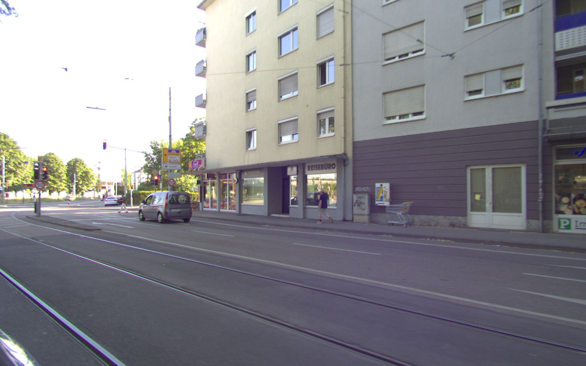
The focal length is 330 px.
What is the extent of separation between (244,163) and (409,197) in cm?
1263

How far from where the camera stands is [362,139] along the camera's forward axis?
54.1 ft

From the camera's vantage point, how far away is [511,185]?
500 inches

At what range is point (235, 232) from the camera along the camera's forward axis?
16.2 m

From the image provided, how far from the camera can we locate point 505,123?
12.7 metres

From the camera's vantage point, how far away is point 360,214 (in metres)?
16.1

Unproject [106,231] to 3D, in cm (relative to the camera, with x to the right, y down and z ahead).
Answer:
(-881, 223, 1553)

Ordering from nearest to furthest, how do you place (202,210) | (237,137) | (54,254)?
(54,254), (237,137), (202,210)

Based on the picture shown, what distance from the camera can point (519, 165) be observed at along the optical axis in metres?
12.4

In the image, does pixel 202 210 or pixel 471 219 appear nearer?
pixel 471 219

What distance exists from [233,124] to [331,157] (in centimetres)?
1035

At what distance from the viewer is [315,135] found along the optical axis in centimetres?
1874

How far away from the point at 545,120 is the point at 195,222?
19.7m

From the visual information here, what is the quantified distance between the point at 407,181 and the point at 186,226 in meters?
12.3

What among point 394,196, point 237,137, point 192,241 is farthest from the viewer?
point 237,137

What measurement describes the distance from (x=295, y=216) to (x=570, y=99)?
13360 millimetres

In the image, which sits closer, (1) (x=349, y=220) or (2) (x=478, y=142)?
(2) (x=478, y=142)

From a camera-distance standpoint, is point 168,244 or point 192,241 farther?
point 192,241

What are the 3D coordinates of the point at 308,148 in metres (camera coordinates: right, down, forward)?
(0.85, -1.90, 19.10)

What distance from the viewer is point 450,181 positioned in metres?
13.9

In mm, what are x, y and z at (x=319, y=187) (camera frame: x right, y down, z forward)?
(1471, 227, 18661)

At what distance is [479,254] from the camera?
9.72 meters

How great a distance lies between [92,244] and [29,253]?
1903 mm
